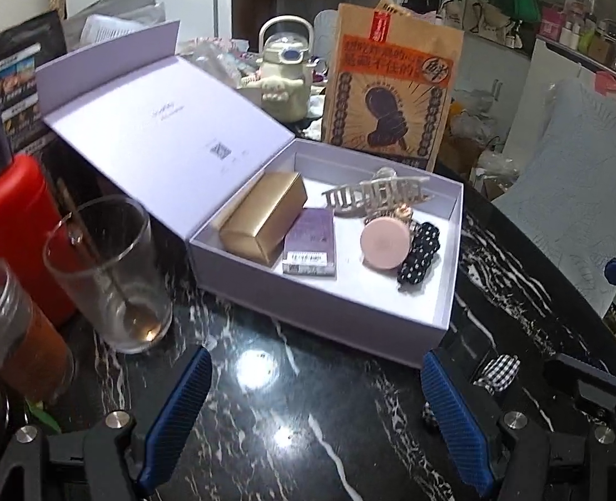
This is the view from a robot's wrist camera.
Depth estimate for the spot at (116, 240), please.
Close to 25.8 cm.
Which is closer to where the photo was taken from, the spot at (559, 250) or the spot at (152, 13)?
I'd say the spot at (152, 13).
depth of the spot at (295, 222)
It's about 36.1 cm away.
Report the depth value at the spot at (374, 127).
40.3 cm from the camera.
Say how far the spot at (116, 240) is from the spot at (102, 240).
About 1.3 cm.
